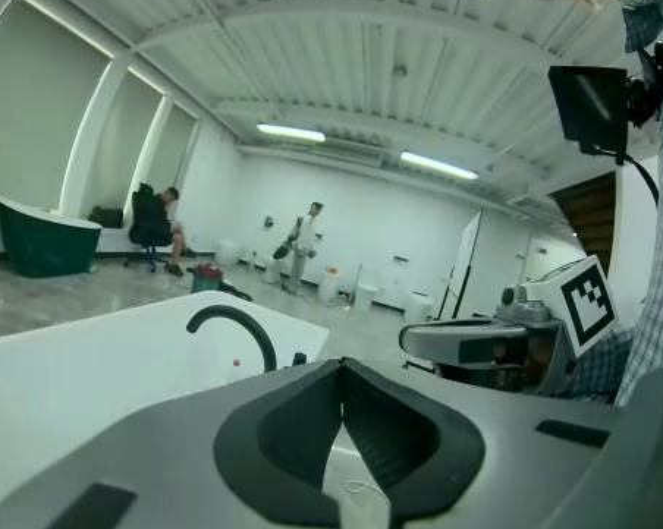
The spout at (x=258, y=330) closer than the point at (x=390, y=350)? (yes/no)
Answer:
yes
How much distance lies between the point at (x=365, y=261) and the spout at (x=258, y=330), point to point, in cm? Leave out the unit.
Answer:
424.3
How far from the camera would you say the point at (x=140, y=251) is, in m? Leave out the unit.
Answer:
2.915
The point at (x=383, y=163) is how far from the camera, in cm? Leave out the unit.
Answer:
423.5
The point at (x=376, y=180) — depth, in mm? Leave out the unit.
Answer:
4345
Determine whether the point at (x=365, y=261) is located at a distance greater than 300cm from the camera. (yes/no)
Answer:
yes
